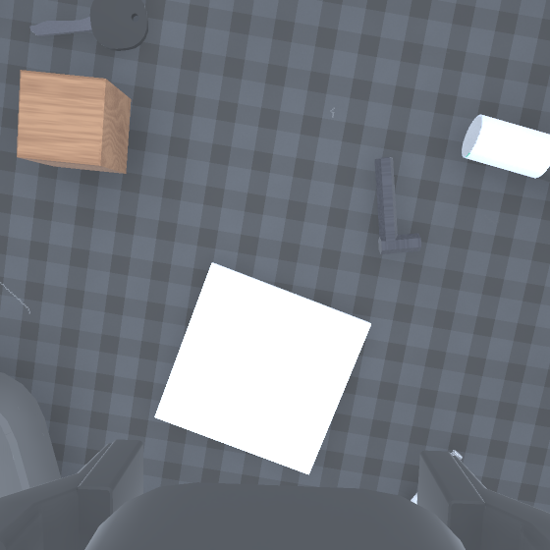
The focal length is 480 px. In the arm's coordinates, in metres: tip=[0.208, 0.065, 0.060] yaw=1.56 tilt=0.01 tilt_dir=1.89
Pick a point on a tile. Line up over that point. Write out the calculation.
Tile: pixel (261, 368)
Where the gripper would land: (280, 364)
Offset right in the image ≈ -0.010 m
Offset up in the image ≈ -0.002 m
Image right, in the arm's axes = (cos(yaw), sin(yaw)) = (cos(1.56), sin(1.56)) = (0.011, 1.000)
Image up, in the arm's axes = (-sin(yaw), cos(yaw)) = (-1.000, 0.011)
Move = offset right × image right + offset up × image up = -0.010 × (0.011, 1.000) + (-0.002) × (-1.000, 0.011) = (0.002, -0.010) m
Target = tip + move = (0.208, 0.065) + (0.002, -0.010) = (0.210, 0.055) m
Length of the move = √(0.002² + (-0.010)²) = 0.010 m
Lined up before moving (within 0.02 m)? 0.010 < 0.02, so yes
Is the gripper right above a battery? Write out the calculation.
Battery: pixel (508, 147)
Where the gripper would land: (280, 364)
Offset right in the image ≈ 0.103 m
Offset up in the image ≈ 0.112 m
Image right, in the arm's axes = (cos(yaw), sin(yaw)) = (cos(1.56), sin(1.56)) = (0.011, 1.000)
Image up, in the arm's axes = (-sin(yaw), cos(yaw)) = (-1.000, 0.011)
Move = offset right × image right + offset up × image up = 0.103 × (0.011, 1.000) + 0.112 × (-1.000, 0.011) = (-0.111, 0.104) m
Target = tip + move = (0.208, 0.065) + (-0.111, 0.104) = (0.097, 0.169) m
Length of the move = √((-0.111)² + 0.104²) = 0.152 m
Lined up (within 0.02 m)? 0.152 ≥ 0.02, so no
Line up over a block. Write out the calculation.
Block: pixel (73, 122)
Where the gripper would land: (280, 364)
Offset right in the image ≈ -0.093 m
Offset up in the image ≈ 0.116 m
Image right, in the arm's axes = (cos(yaw), sin(yaw)) = (cos(1.56), sin(1.56)) = (0.011, 1.000)
Image up, in the arm's axes = (-sin(yaw), cos(yaw)) = (-1.000, 0.011)
Move = offset right × image right + offset up × image up = -0.093 × (0.011, 1.000) + 0.116 × (-1.000, 0.011) = (-0.117, -0.092) m
Target = tip + move = (0.208, 0.065) + (-0.117, -0.092) = (0.091, -0.027) m
Length of the move = √((-0.117)² + (-0.092)²) = 0.149 m
Lined up before moving (within 0.02 m)? 0.149 ≥ 0.02, so no
